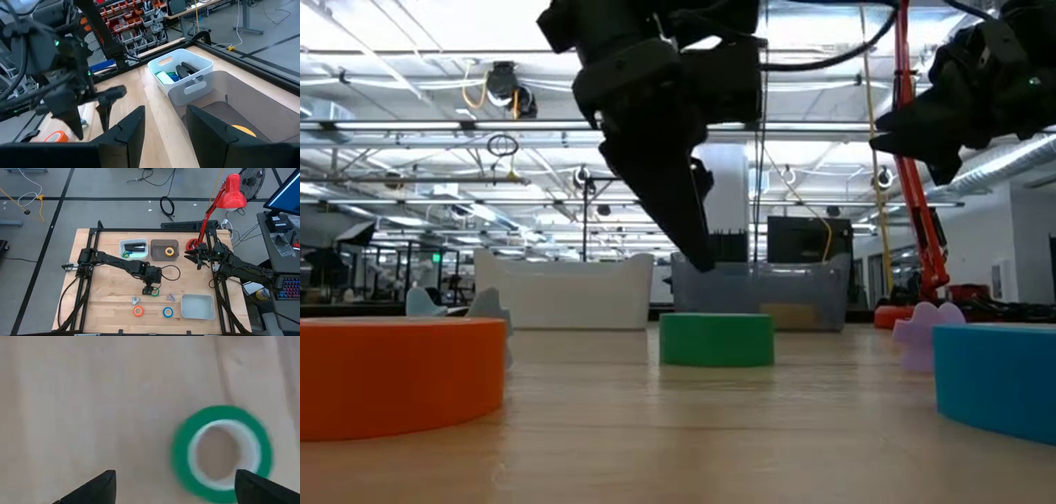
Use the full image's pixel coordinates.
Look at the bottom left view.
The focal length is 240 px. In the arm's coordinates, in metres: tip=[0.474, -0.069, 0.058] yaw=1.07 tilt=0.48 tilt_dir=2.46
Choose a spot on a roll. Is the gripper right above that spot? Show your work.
Roll: at (220, 453)
Spot straight below the gripper: (160, 474)
Error right in the picture ≈ 0.042 m
Error up in the picture ≈ 0.013 m
Picture right, in the arm's axes = (cos(yaw), sin(yaw)) = (cos(1.07), sin(1.07)) = (0.480, 0.877)
Picture up, in the arm's axes = (-sin(yaw), cos(yaw)) = (-0.877, 0.480)
Move = error right × picture right + error up × picture up = 0.042 × (0.480, 0.877) + 0.013 × (-0.877, 0.480) = (0.009, 0.043) m
Goal = tip + move = (0.474, -0.069) + (0.009, 0.043) = (0.483, -0.026) m
Distance to move = √(0.009² + 0.043²) = 0.044 m
Lined up (within 0.02 m)? 0.044 ≥ 0.02, so no
